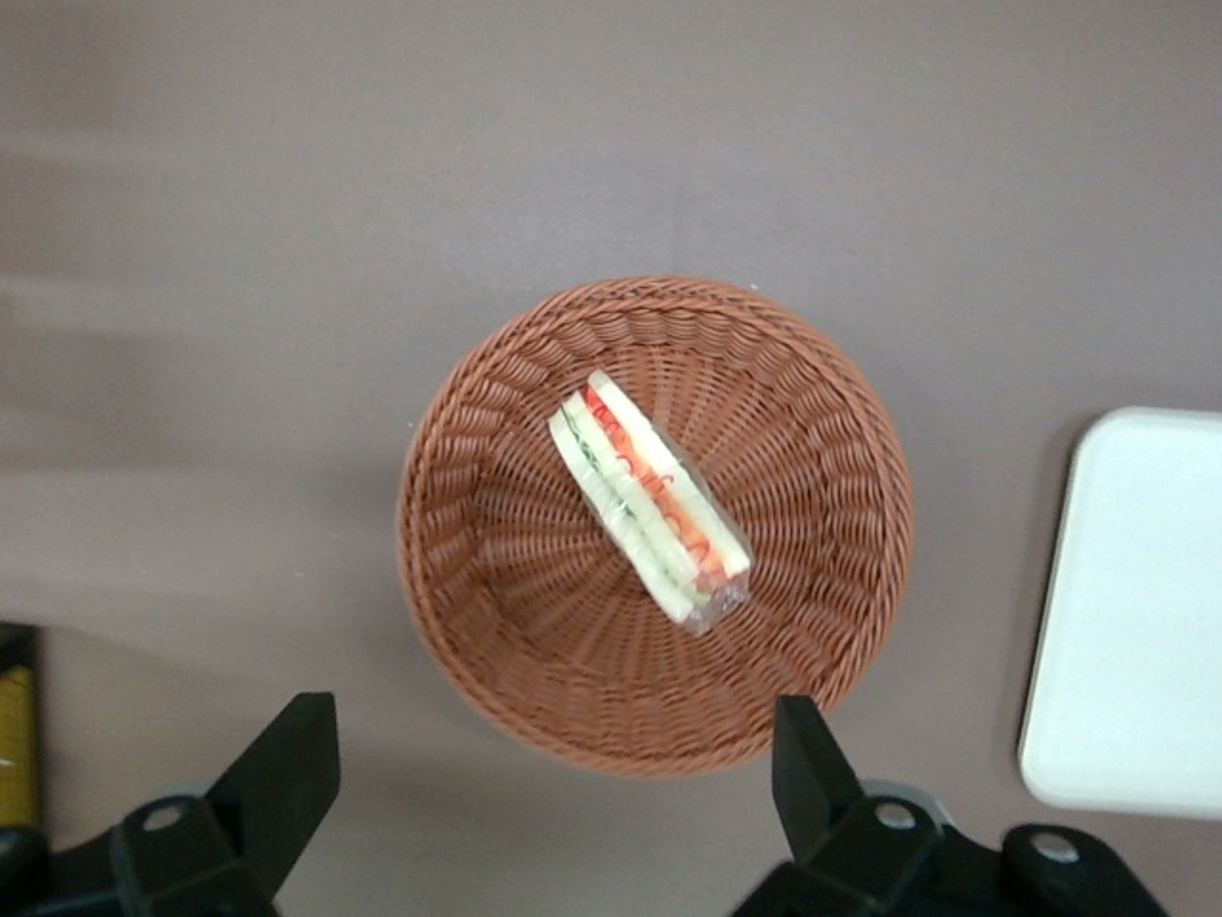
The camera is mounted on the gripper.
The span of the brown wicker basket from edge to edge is 11 in.
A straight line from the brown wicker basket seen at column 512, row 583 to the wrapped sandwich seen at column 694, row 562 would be 6 in long.
